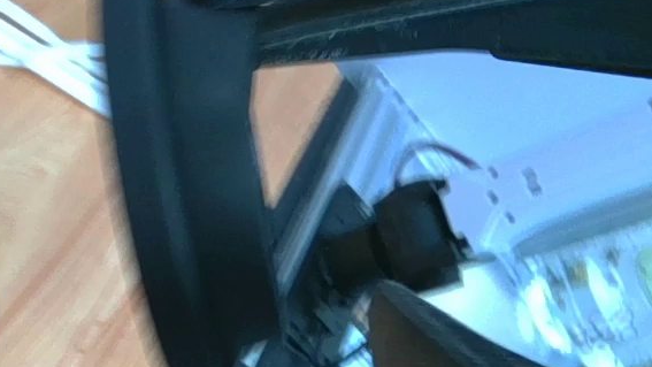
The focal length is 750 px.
1. Is the spot at (107,50) nearer to the point the photo was taken from than the spot at (447,132)?
Yes.
2. Is the spot at (266,301) nearer to the point the photo was taken from than the spot at (450,184)?
Yes.
3. Is the spot at (388,356) nearer to the point the photo was taken from than the spot at (473,285)?
Yes.
4. Depth reading at the spot at (268,56) in centimeters? Use a full sentence.
Relative to the camera, the spot at (268,56) sits at a depth of 13.5 cm.
5. Calculate the distance from the spot at (268,56) to the spot at (107,50). Answer in centimeters. Use a full sentence.
A string stretched from the spot at (268,56) to the spot at (107,50) would measure 3.1 cm.
